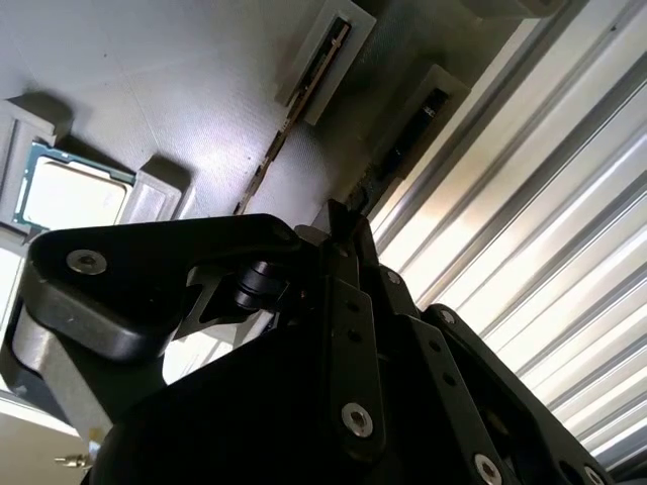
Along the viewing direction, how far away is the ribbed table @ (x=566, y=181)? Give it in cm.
16.6 cm

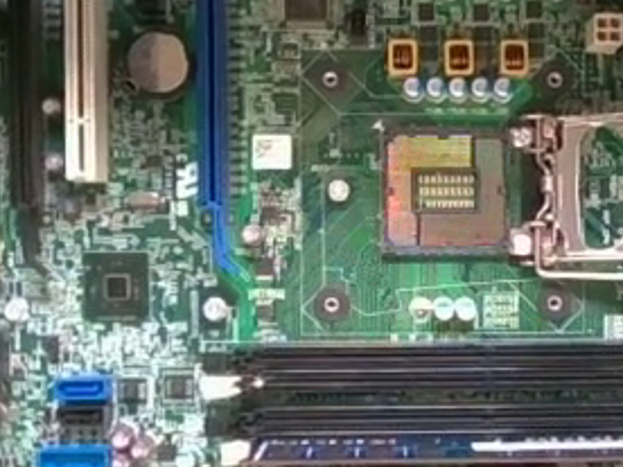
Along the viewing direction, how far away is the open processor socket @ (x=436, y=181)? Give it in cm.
29.9 cm

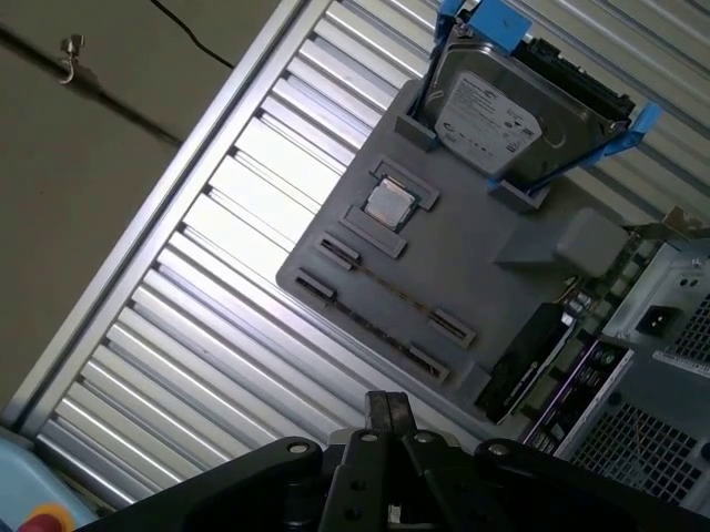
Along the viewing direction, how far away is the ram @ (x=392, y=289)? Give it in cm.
35.9 cm

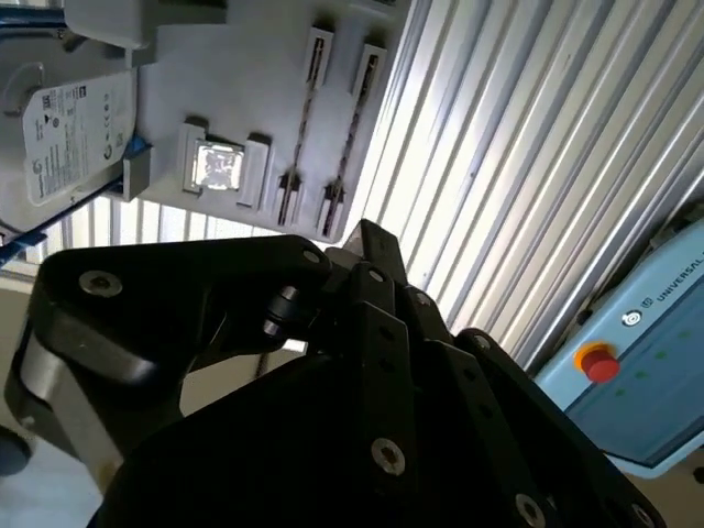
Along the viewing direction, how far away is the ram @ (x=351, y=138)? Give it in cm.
32.6 cm

